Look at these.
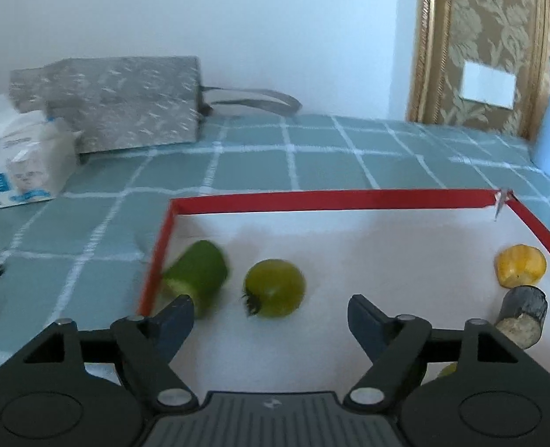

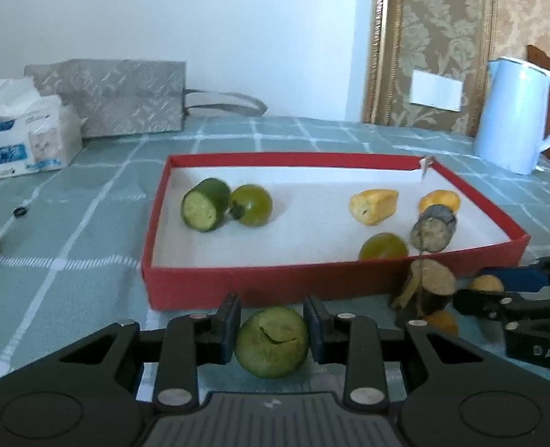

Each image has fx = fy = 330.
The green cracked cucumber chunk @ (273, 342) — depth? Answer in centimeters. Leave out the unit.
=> 12.6
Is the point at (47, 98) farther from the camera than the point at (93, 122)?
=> Nope
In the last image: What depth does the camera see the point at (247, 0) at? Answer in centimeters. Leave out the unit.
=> 65.9
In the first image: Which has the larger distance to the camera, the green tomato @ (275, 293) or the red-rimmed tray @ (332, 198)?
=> red-rimmed tray
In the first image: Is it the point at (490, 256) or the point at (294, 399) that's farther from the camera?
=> point at (490, 256)
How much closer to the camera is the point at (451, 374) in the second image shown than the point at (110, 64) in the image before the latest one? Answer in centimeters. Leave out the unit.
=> 29.2
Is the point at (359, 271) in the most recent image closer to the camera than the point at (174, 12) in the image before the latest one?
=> Yep
